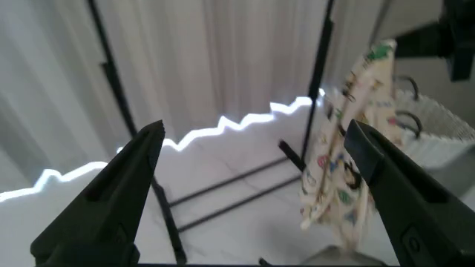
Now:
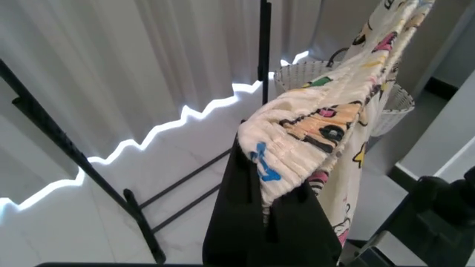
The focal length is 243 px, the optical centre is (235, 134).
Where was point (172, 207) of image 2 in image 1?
[200, 210]
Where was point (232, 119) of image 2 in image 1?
[267, 136]
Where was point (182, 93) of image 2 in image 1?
[224, 102]
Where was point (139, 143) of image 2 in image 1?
[177, 143]
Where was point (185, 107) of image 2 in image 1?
[222, 116]
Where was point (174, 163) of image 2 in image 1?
[207, 169]
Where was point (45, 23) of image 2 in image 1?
[124, 20]
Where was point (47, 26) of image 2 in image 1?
[125, 23]
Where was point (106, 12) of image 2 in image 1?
[174, 18]
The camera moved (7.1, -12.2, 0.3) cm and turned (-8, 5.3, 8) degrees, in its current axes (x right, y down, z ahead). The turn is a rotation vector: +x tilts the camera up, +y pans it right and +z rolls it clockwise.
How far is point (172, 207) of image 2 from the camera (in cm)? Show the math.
In image 1: (200, 210)
Lens distortion: small
Without the rotation = (200, 210) rotated by (8, -5.3, -8) degrees = (187, 181)
Shift in y = 181 − 207 = -26 px
Pixels from centre = 181 − 134 = 47 px
Depth = (focal length × move down − pixels from centre × move ahead) ÷ shift = (243 × (-12.2) − 47 × 0.3) ÷ (-26) = (-2964.6 − 14.1) ÷ (-26) = -2978.7 ÷ (-26) = 114.6 cm
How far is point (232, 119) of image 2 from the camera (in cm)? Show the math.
In image 1: (267, 136)
Lens distortion: small
Without the rotation = (267, 136) rotated by (8, -5.3, -8) degrees = (242, 99)
Shift in y = 99 − 119 = -20 px
Pixels from centre = 99 − 134 = -35 px
Depth = (focal length × move down − pixels from centre × move ahead) ÷ shift = (243 × (-12.2) − (-35) × 0.3) ÷ (-20) = (-2964.6 − (-10.5)) ÷ (-20) = -2954.1 ÷ (-20) = 147.7 cm
